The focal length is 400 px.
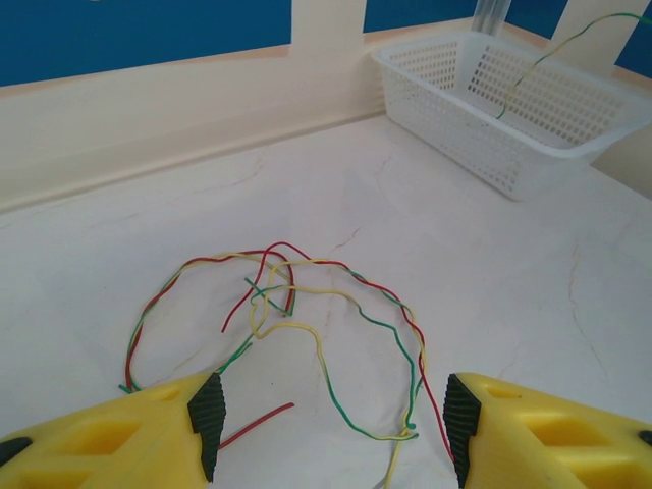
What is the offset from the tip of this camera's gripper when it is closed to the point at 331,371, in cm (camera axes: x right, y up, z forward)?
(0.3, -7.6, 25.6)

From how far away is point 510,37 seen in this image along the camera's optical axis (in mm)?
707

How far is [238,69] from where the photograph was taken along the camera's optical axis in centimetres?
53.8

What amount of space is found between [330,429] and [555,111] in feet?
1.996

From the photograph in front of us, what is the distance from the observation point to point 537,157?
45.2 centimetres

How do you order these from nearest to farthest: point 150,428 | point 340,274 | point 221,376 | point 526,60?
point 150,428
point 221,376
point 340,274
point 526,60

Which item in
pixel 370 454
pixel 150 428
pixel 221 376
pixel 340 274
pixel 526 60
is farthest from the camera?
pixel 526 60

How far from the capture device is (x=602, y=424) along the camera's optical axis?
0.066m

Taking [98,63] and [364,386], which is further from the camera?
[98,63]

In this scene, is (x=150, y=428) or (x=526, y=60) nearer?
(x=150, y=428)

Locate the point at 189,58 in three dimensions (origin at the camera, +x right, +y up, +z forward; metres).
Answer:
(-0.170, 0.230, 0.495)

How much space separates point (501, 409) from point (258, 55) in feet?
1.847

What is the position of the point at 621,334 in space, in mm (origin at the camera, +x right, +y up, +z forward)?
(296, -91, 398)

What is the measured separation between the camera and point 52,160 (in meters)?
0.480

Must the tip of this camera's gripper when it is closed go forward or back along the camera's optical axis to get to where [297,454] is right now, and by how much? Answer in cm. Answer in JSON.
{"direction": "forward", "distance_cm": 20.6}

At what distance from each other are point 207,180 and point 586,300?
0.469 m

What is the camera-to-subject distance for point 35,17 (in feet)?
1.285

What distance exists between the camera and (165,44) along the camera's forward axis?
46.8 centimetres

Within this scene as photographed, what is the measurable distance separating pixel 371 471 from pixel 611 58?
664 millimetres

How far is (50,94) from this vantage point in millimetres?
437

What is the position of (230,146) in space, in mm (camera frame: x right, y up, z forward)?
(-144, 147, 603)

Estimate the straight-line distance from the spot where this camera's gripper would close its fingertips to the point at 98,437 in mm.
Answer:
48

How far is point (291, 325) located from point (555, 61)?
23.45 inches

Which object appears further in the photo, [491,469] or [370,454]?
[370,454]

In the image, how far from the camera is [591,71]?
621 mm

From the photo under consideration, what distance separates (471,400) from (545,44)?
0.769 m

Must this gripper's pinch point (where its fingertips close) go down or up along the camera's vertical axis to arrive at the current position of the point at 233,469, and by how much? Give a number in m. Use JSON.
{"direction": "down", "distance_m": 0.130}
